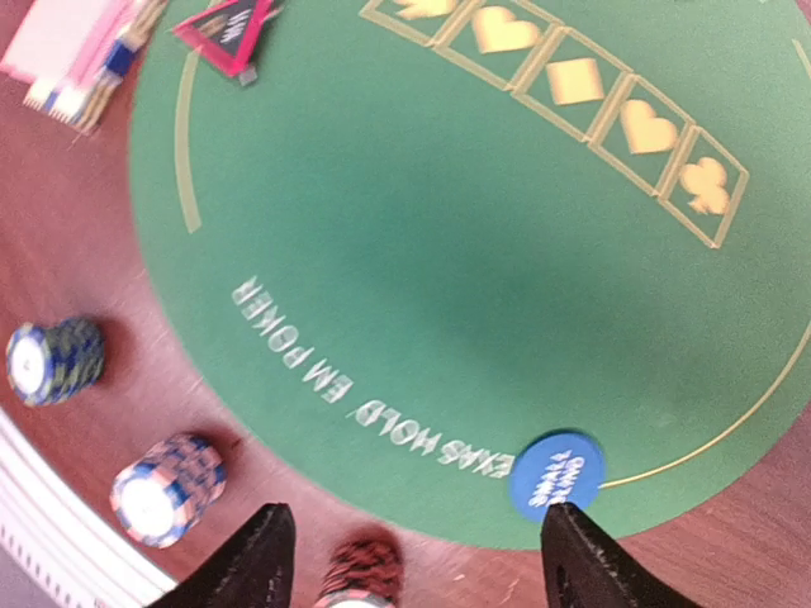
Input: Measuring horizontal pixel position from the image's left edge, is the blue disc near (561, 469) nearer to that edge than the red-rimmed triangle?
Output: no
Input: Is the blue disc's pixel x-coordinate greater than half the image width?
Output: yes
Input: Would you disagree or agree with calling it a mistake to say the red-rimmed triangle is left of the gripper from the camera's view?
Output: disagree
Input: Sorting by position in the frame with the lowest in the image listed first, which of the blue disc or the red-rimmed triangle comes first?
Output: the blue disc
